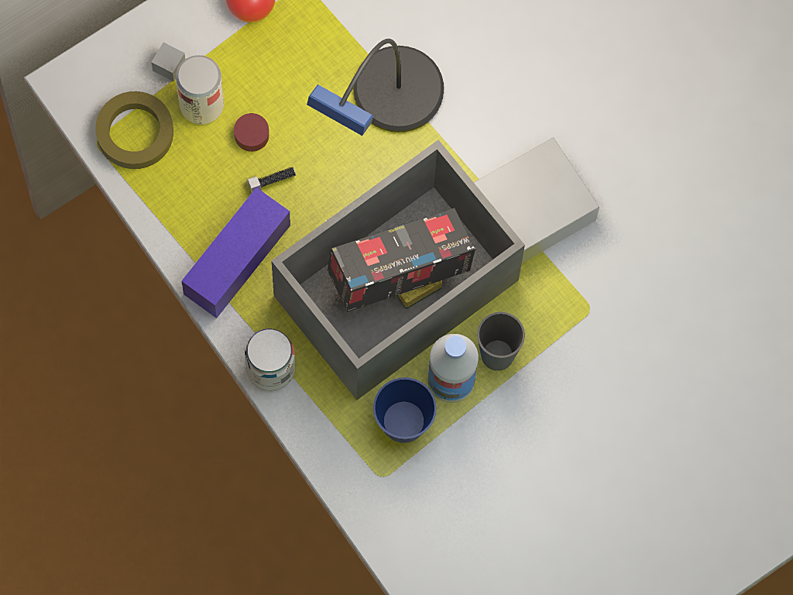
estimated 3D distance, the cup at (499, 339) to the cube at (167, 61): 0.65 m
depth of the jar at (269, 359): 4.56 m
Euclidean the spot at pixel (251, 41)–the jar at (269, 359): 0.53 m
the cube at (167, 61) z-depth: 4.76 m
